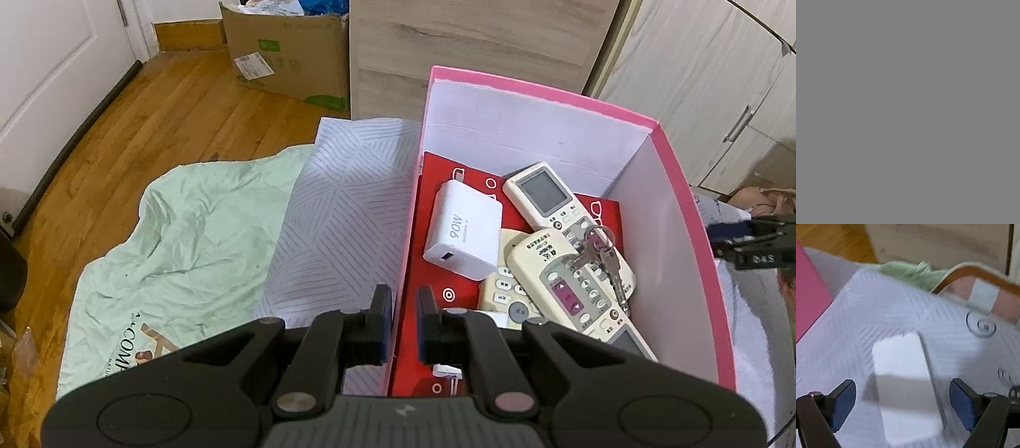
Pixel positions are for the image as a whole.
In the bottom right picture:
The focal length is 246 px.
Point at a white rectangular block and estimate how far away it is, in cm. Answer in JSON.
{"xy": [905, 381], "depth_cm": 17.9}
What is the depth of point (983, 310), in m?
0.56
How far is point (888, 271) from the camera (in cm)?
72.7
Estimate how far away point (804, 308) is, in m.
0.22
